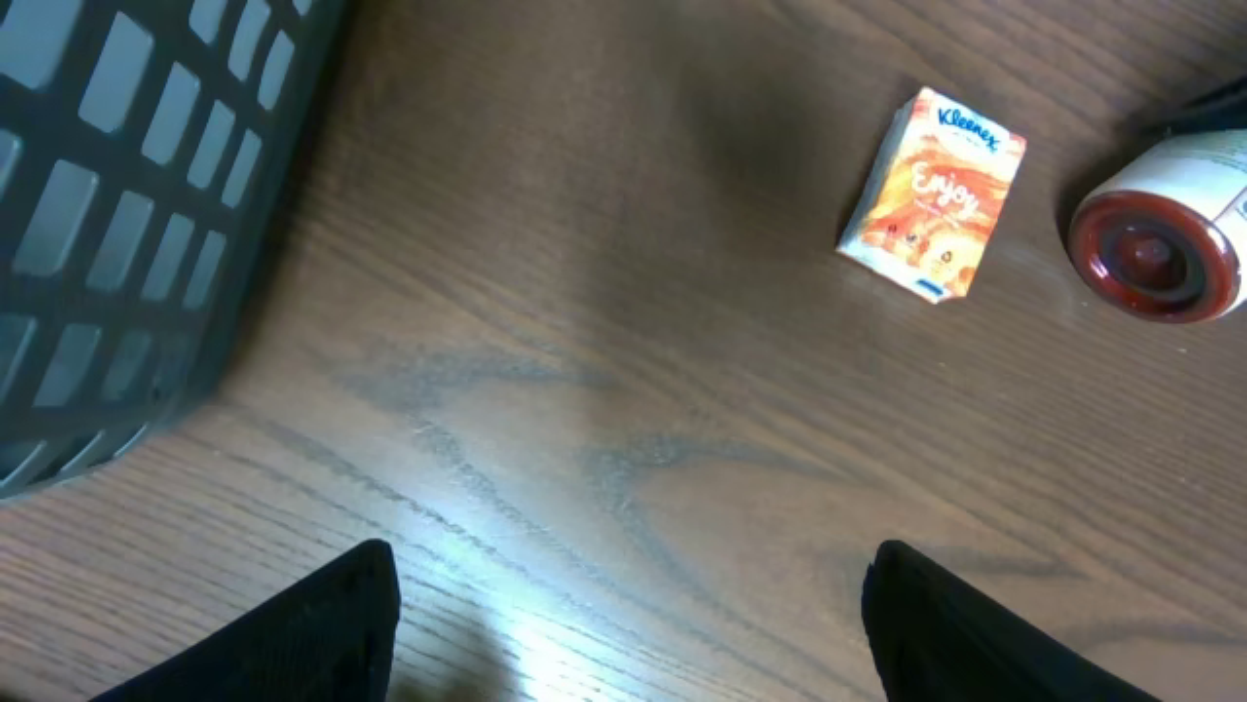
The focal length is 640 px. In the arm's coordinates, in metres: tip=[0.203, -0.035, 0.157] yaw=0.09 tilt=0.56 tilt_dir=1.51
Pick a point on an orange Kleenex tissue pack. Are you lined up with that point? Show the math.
Orange Kleenex tissue pack: pixel (916, 236)
Going straight down, the gripper lands at: (587, 471)
Gap right in the image: about 0.128 m
Gap up in the image: about 0.095 m
Image right, in the arm's axes = (cos(yaw), sin(yaw)) = (cos(0.09), sin(0.09)) = (0.996, 0.090)
Image up, in the arm's axes = (-sin(yaw), cos(yaw)) = (-0.090, 0.996)
Move = gap right * image right + gap up * image up = 0.128 * (0.996, 0.090) + 0.095 * (-0.090, 0.996) = (0.119, 0.106) m
Goal = tip + move = (0.203, -0.035) + (0.119, 0.106) = (0.322, 0.071) m
Distance to move = sqrt(0.119^2 + 0.106^2) = 0.159 m
Lined up (within 0.02 m)? 0.159 >= 0.02, so no
